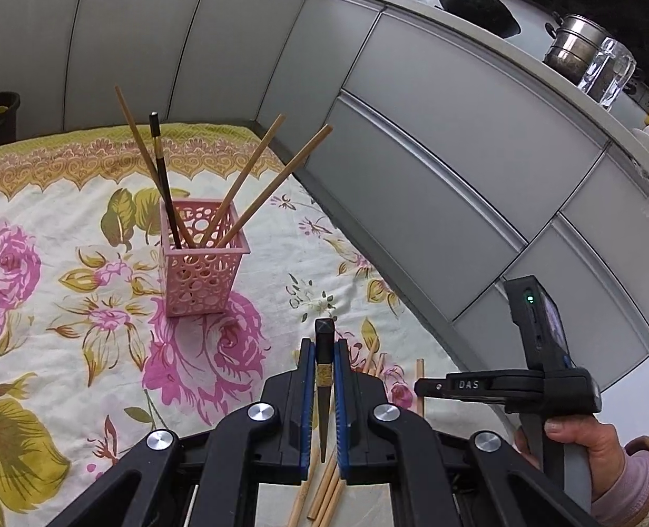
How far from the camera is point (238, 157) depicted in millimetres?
567

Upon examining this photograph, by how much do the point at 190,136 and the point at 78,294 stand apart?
39.1 cm

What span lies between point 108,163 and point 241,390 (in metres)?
0.40

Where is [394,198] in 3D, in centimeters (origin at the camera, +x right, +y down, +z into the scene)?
(20.2, -18.8, 90.8)

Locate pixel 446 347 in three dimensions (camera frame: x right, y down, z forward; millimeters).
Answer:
(363, 247, 894)

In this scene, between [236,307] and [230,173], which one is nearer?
[236,307]

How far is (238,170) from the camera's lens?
1.789 ft

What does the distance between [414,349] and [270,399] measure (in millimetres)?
362

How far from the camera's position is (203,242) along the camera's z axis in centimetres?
30.9

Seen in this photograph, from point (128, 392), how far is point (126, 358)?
0.114 ft

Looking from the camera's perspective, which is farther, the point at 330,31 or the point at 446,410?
the point at 330,31

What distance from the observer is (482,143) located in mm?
681

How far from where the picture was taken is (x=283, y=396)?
0.289ft

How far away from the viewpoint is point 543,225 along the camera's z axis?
61.8 centimetres

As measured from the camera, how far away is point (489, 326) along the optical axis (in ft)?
2.52

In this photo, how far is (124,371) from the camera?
0.811ft

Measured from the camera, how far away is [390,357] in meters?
0.39

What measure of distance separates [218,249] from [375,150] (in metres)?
0.76

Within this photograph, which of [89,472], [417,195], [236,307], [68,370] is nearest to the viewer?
[89,472]

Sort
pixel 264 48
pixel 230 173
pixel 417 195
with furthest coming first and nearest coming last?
pixel 264 48, pixel 417 195, pixel 230 173

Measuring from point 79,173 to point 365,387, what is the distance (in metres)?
0.50

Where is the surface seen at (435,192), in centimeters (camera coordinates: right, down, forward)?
(29.3, -18.8, 80.9)

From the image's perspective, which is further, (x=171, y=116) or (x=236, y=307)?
(x=171, y=116)
